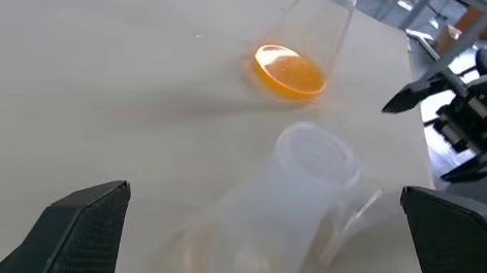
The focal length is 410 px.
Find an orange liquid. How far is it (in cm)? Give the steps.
Location: (289, 72)
Edge pixels: (253, 55), (323, 90)
Apparent size = √((323 - 253)² + (90 - 55)²) = 78 px
Actual size ≈ 8.9 cm
Depth = focal length × actual size / apparent size = 410 × 8.9 / 78 = 46.8 cm
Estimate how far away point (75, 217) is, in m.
0.072
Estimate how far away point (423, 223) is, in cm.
9.4
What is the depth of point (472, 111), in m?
0.364
